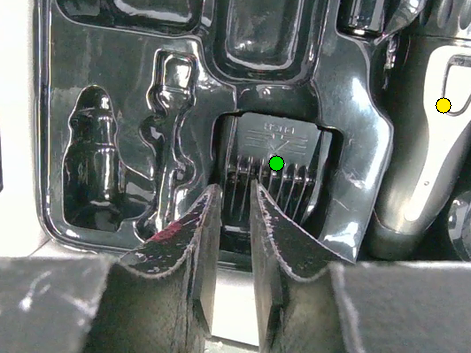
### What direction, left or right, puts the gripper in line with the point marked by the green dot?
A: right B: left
A

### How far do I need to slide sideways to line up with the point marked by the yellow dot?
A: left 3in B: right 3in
B

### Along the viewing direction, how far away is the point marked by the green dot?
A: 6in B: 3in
A

